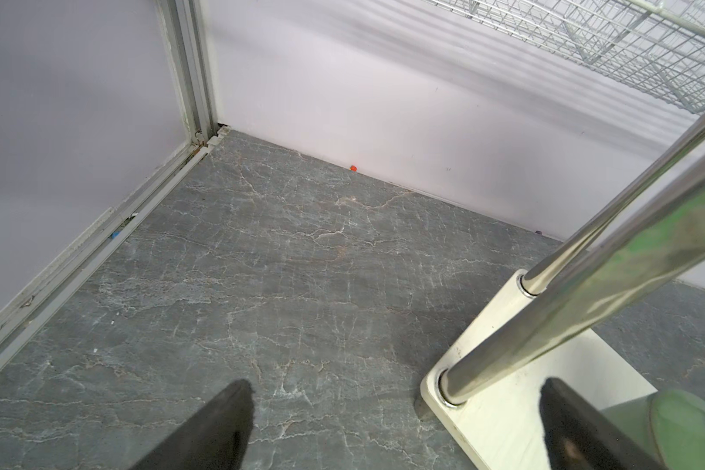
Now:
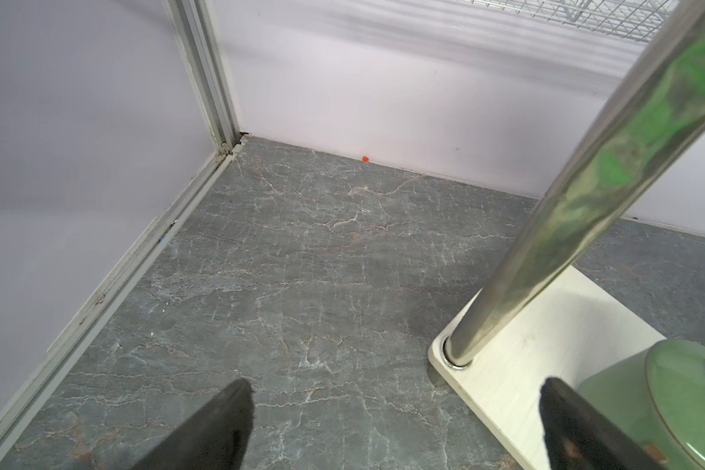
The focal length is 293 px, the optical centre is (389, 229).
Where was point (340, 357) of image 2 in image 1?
[320, 386]
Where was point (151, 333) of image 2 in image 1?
[94, 349]
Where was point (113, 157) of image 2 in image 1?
[65, 134]
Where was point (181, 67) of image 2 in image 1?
[160, 44]
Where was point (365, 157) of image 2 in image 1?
[354, 167]
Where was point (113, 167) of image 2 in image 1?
[64, 146]
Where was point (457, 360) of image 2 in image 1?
[453, 398]
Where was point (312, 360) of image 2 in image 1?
[288, 388]
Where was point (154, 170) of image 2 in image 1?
[114, 155]
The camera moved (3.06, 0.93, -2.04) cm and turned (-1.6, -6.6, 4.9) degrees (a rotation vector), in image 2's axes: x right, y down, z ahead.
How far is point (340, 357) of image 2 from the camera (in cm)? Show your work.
In image 1: (320, 386)
Lens distortion: small, but non-square pixels can throw off triangulation
Estimated depth ~ 30.7 cm
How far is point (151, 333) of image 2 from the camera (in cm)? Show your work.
In image 1: (94, 349)
Lens distortion: small, but non-square pixels can throw off triangulation
Estimated depth ~ 29.7 cm
